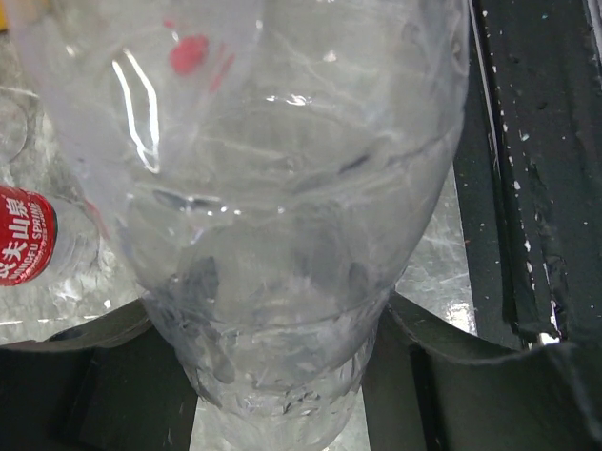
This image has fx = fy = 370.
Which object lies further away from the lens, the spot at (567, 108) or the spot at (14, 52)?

The spot at (14, 52).

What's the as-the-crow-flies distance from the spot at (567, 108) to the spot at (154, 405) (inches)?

10.9 inches.

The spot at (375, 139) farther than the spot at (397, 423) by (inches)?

6.8 inches.

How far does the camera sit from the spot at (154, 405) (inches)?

3.5 inches.

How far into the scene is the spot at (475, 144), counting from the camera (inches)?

9.7 inches.

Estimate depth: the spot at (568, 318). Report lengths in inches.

8.6 inches.

